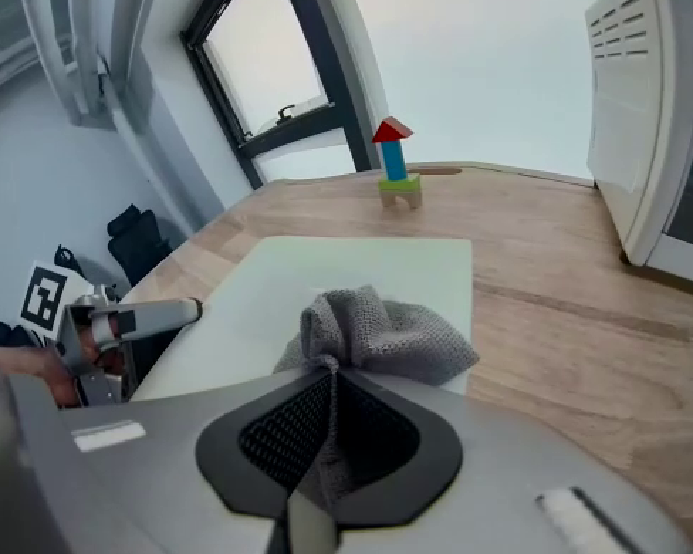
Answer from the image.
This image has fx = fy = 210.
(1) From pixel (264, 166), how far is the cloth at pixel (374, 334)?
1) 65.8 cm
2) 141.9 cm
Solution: 2) 141.9 cm
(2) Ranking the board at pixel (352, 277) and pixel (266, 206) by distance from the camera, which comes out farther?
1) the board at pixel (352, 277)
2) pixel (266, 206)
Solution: 2) pixel (266, 206)
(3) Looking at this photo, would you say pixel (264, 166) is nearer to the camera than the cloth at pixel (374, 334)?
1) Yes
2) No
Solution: 2) No
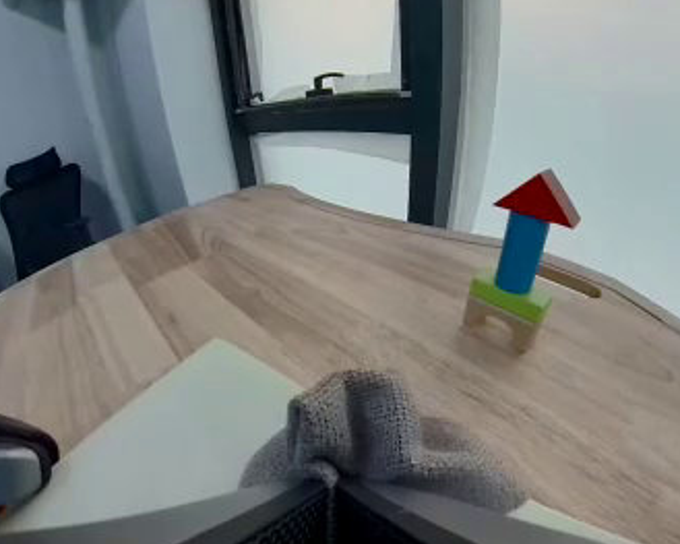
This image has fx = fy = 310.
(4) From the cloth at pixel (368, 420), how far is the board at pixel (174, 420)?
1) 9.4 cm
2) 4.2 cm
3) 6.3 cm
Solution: 1) 9.4 cm
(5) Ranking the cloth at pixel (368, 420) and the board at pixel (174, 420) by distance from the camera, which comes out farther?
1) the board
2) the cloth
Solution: 1) the board
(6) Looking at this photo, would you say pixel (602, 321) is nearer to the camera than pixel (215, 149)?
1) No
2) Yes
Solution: 2) Yes
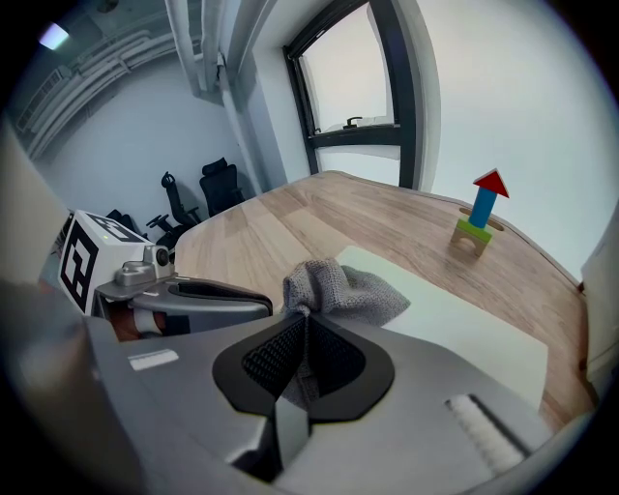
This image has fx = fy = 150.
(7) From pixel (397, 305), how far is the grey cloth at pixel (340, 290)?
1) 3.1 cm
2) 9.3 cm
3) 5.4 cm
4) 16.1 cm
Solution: 3) 5.4 cm
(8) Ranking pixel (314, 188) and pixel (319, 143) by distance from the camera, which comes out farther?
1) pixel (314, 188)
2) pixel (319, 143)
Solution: 2) pixel (319, 143)
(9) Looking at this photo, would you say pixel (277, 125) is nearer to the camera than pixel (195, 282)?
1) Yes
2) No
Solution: 2) No
